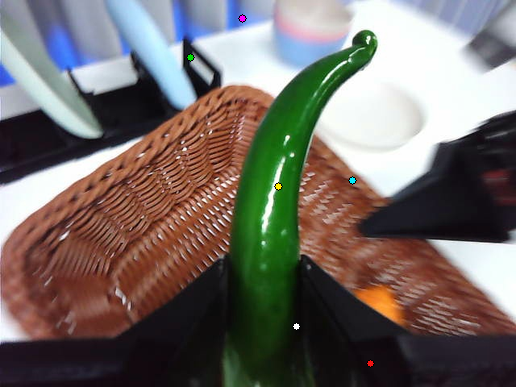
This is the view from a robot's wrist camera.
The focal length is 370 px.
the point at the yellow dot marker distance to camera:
118 mm
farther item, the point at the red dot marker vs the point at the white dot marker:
The point at the white dot marker
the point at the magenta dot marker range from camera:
828 mm
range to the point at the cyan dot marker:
322 mm
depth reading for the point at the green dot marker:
630 mm
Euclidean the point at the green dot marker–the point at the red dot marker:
639 mm
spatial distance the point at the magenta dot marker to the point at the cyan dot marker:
648 mm
